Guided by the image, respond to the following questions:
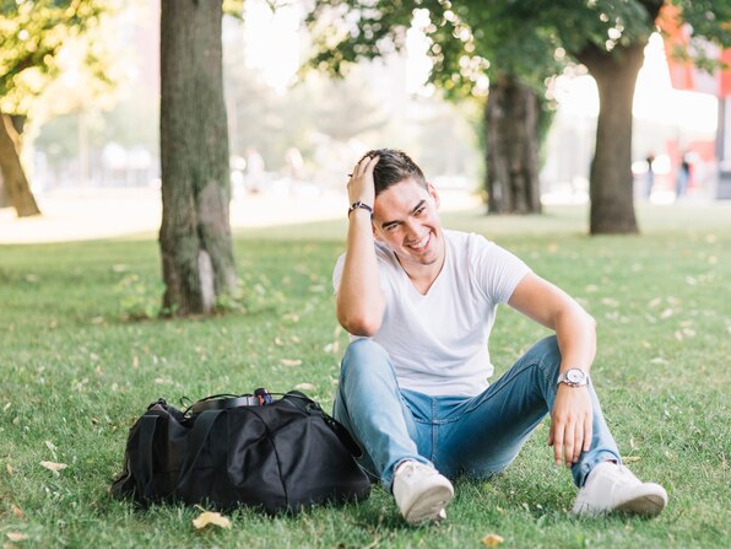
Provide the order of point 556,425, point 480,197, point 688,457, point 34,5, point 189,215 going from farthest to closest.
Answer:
1. point 480,197
2. point 34,5
3. point 189,215
4. point 688,457
5. point 556,425

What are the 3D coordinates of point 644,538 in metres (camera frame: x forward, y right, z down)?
(3.59, 0.92, 0.87)

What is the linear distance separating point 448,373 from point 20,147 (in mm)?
28247

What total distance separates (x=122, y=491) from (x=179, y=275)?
5.69 m

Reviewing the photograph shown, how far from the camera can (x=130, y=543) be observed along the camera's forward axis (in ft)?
12.0

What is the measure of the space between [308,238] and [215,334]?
1222 cm

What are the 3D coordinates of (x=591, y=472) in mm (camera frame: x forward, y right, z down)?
(3736, 774, 675)

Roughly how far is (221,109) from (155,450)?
6177 millimetres

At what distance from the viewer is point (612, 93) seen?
20240 millimetres

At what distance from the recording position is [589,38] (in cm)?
1899

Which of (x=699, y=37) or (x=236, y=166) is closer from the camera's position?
(x=699, y=37)

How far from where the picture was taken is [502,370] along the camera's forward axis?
286 inches

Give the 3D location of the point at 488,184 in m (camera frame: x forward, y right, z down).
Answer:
(30.00, 3.38, -2.46)

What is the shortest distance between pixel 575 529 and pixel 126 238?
18.6m

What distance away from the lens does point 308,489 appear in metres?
3.92

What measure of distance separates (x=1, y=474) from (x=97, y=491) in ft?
1.84

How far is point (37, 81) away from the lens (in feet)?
95.4

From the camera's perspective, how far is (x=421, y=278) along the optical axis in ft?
13.8

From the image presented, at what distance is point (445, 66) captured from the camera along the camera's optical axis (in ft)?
61.2

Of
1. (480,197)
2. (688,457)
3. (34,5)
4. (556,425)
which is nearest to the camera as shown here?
(556,425)

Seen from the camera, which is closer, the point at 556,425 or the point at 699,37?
the point at 556,425

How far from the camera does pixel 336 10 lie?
18.7 m

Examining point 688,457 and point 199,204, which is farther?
point 199,204
